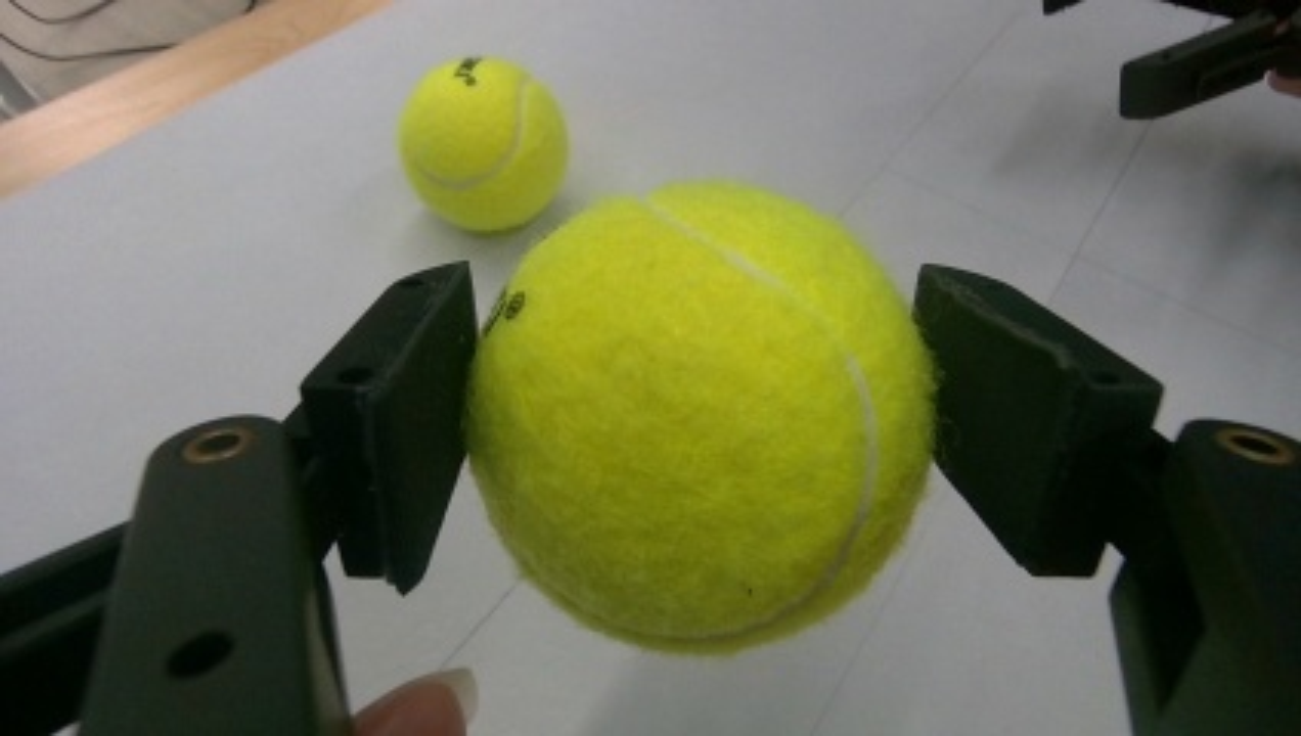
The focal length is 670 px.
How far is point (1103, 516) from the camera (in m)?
0.081
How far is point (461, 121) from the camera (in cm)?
23.8
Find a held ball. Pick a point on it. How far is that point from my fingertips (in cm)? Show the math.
Where the fingertips would meet: at (679, 339), depth: about 10.8 cm
Held ball: at (698, 415), depth: about 8.2 cm
Forward = object depth - fingertip depth = 8.2 - 10.8 = -2.6 cm
Right of the fingertips: about 0.1 cm
Down from the fingertips: about 1.0 cm
Distance = sqrt(forward^2 + right^2 + down^2) = sqrt((-2.6)^2 + 0.1^2 + 1.0^2) = 2.8 cm
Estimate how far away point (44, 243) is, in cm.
28.2
